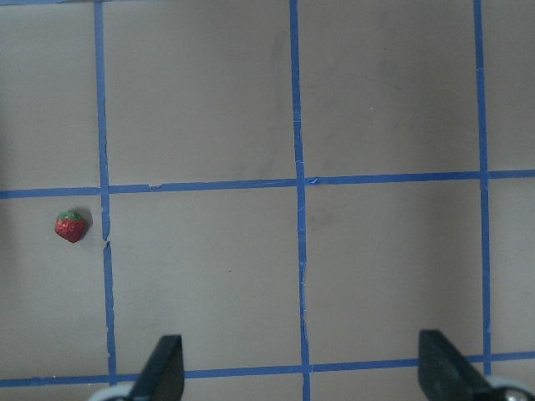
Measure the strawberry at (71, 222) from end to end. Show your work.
Real size ≈ 3.3 cm
Edge pixels: (64, 238), (77, 212)
Size in pixels = √((77 - 64)² + (238 - 212)²) = 29 px
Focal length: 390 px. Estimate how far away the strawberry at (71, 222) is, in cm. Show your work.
Distance from the camera = focal length · real size / size in pixels = 390 · 3.3 / 29 = 44.4 cm
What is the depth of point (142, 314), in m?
0.49
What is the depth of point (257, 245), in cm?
48.8
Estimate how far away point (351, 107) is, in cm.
48.6
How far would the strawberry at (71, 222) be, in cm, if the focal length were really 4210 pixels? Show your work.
Distance from the camera = focal length · real size / size in pixels = 4210 · 3.3 / 29 = 479.1 cm
